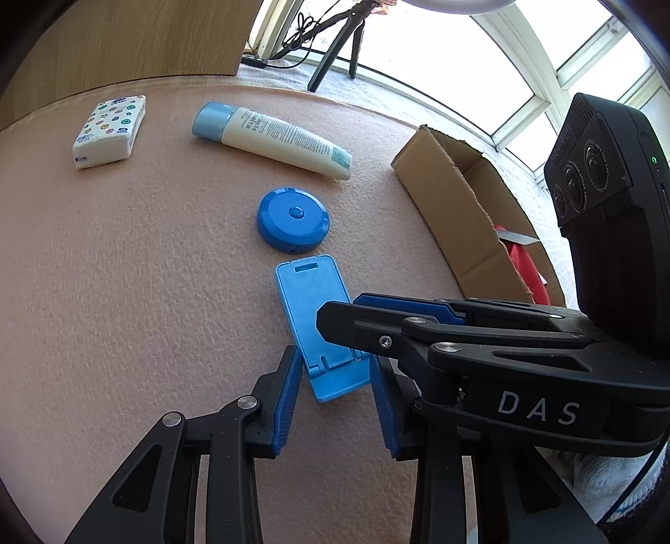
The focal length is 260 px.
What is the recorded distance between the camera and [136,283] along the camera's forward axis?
113 millimetres

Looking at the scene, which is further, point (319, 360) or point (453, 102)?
point (453, 102)

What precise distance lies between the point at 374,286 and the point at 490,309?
88 millimetres

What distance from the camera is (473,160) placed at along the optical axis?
31.3 cm

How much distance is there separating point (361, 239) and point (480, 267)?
0.111 metres

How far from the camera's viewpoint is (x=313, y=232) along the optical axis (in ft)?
0.540

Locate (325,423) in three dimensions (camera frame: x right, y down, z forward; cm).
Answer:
(-0.6, 7.7, 12.8)

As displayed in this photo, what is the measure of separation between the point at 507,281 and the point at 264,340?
0.631 ft

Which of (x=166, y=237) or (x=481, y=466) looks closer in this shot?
(x=481, y=466)

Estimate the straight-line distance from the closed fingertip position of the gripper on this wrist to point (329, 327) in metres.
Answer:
0.027

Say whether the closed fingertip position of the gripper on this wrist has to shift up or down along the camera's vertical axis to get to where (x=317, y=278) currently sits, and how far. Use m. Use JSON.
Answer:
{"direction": "up", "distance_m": 0.039}

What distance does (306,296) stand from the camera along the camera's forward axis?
13.7 cm

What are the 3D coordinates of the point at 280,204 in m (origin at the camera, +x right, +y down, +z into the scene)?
(-0.037, -0.053, 0.163)

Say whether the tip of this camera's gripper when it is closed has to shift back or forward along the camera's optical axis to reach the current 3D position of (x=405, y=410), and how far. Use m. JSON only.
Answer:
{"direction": "back", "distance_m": 0.057}

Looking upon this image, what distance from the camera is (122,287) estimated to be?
0.108m

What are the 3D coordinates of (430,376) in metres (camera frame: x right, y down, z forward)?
(0.025, 0.024, 0.061)

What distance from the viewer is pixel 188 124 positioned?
17.6 centimetres

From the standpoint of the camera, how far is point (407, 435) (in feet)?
0.216

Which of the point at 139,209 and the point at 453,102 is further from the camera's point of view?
the point at 453,102

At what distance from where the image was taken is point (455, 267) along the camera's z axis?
0.229 meters

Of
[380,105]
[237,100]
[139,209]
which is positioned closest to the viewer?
[139,209]

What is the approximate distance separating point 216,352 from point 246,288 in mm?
41

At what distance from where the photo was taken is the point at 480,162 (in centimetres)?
31.3

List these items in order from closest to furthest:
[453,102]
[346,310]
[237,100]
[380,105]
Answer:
[346,310]
[237,100]
[380,105]
[453,102]

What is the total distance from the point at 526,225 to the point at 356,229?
0.878 ft

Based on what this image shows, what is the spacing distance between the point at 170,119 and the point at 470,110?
86.8cm

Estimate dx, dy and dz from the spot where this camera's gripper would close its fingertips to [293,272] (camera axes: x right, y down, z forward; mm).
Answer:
(-24, -42, 11)
